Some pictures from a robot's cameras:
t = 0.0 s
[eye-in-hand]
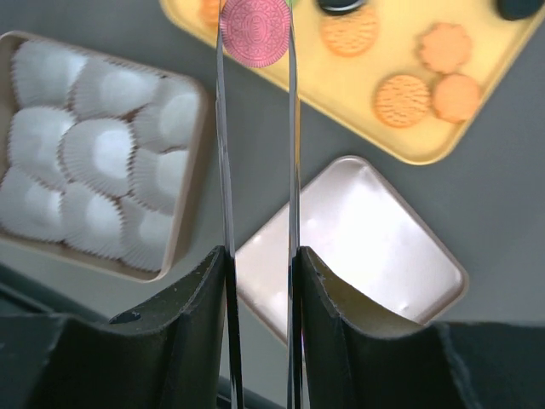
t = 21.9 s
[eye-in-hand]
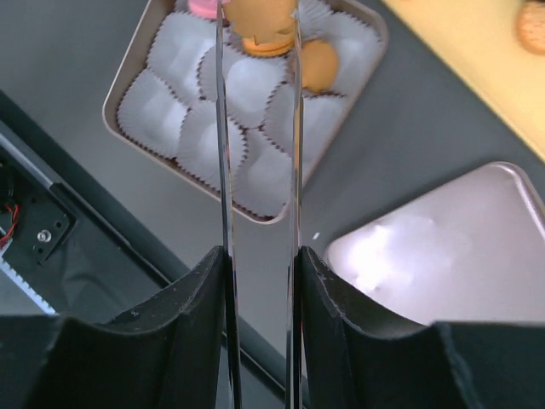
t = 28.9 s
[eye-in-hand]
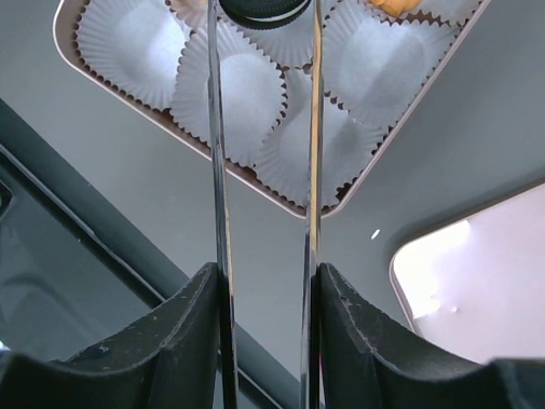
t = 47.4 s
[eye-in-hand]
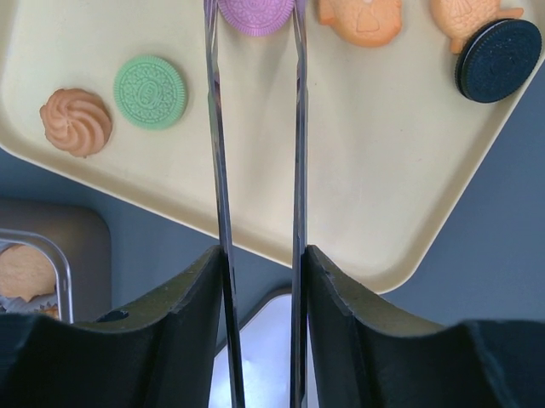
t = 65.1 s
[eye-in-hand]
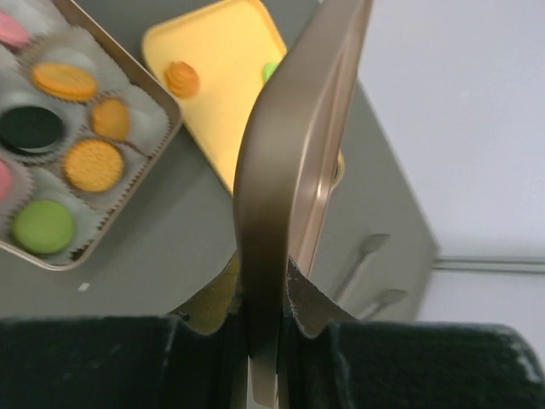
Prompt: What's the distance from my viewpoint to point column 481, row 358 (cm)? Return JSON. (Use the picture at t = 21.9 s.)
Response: {"result_cm": 3.2}

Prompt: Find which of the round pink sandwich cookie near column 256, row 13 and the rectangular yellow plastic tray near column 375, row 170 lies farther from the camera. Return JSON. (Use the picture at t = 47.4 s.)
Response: {"result": "rectangular yellow plastic tray"}

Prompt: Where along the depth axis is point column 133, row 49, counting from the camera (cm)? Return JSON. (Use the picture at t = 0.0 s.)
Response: {"result_cm": 31.8}

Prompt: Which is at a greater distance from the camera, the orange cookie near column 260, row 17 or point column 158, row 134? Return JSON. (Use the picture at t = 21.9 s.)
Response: {"result": "point column 158, row 134"}

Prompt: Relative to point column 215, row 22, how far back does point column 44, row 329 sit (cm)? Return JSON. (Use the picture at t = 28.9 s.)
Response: {"result_cm": 9.1}

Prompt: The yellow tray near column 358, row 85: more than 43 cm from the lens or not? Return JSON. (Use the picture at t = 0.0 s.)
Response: {"result": false}

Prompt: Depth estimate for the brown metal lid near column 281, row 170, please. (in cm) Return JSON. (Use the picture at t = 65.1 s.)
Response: {"result_cm": 7.1}

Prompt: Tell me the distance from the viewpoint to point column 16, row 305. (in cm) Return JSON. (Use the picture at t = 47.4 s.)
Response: {"result_cm": 22.6}

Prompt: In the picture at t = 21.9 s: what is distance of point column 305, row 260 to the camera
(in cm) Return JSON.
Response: {"result_cm": 12.3}

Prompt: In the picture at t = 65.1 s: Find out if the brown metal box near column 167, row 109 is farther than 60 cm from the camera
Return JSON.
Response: {"result": false}

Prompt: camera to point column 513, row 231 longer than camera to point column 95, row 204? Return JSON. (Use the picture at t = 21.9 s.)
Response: {"result": false}

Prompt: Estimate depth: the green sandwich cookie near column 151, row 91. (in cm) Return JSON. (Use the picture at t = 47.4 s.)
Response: {"result_cm": 20.4}

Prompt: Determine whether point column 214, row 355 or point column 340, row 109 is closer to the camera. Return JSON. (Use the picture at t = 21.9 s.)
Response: {"result": "point column 214, row 355"}

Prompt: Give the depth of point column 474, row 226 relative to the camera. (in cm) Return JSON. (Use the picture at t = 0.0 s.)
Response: {"result_cm": 32.7}

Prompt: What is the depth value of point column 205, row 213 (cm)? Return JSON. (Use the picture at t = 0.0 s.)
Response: {"result_cm": 34.4}

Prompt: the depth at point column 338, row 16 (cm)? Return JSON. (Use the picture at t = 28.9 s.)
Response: {"result_cm": 23.1}

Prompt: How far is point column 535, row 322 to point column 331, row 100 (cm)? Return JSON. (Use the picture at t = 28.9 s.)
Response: {"result_cm": 20.1}

